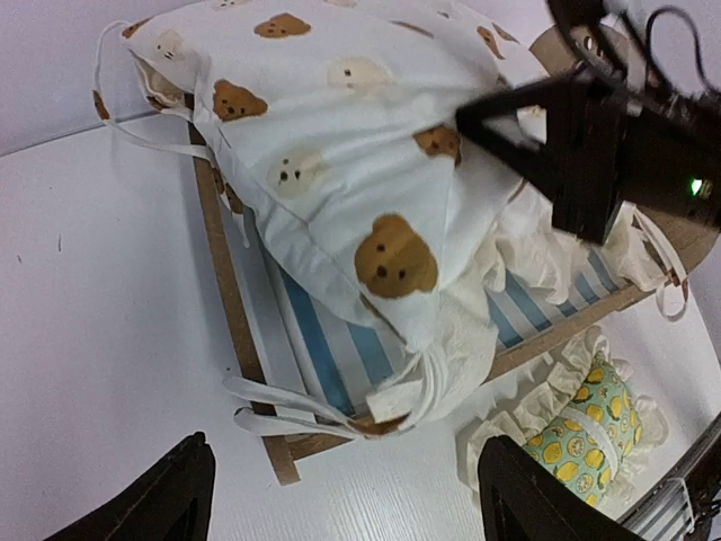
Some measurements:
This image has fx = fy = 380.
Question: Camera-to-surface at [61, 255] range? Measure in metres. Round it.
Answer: 0.37 meters

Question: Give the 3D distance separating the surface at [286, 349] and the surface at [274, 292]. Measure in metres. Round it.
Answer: 0.05 meters

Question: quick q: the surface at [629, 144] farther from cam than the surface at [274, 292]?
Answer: no

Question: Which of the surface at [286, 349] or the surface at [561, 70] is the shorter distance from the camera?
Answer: the surface at [286, 349]

